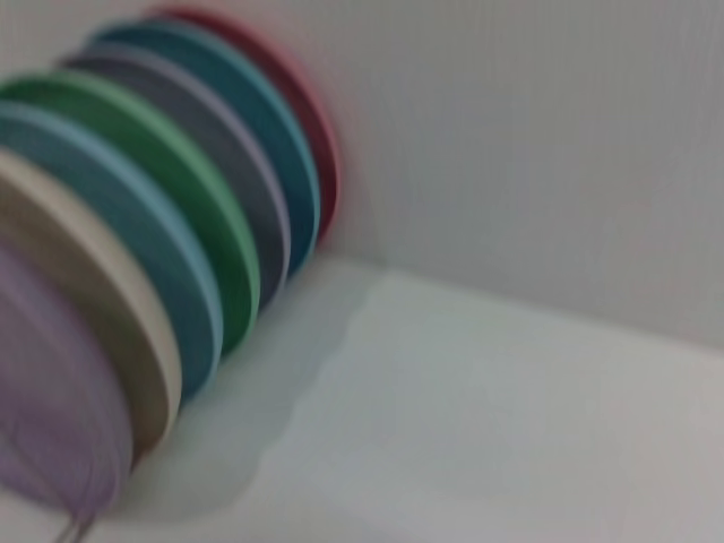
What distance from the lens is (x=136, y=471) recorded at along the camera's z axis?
0.364m

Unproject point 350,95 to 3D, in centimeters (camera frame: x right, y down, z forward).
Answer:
(-1.1, -10.3, 39.9)

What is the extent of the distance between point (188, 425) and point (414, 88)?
225mm

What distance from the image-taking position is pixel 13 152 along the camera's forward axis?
0.937 ft

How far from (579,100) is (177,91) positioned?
199 mm

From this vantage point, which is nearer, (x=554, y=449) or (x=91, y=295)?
(x=91, y=295)

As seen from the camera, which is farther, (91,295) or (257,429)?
(257,429)

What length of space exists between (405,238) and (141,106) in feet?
0.635

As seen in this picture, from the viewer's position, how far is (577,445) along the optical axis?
0.358m

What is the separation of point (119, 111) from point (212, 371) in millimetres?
134

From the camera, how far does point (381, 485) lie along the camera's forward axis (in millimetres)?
349

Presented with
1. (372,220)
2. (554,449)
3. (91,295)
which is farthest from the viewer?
(372,220)

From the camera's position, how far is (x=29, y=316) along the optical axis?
0.266 meters

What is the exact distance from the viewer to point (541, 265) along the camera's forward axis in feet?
1.369

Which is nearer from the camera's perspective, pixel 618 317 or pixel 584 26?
pixel 584 26

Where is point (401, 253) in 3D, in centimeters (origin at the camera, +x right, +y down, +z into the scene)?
(2.1, -1.3, 46.0)

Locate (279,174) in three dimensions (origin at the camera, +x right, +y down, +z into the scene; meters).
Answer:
(-0.051, -0.055, 0.386)

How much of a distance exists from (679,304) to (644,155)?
98 millimetres

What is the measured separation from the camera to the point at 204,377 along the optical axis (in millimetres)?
353

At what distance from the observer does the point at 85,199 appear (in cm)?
29.3

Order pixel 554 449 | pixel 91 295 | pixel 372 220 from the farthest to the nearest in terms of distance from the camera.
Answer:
pixel 372 220 > pixel 554 449 > pixel 91 295

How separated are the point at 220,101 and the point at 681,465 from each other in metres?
0.296

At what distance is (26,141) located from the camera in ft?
0.938
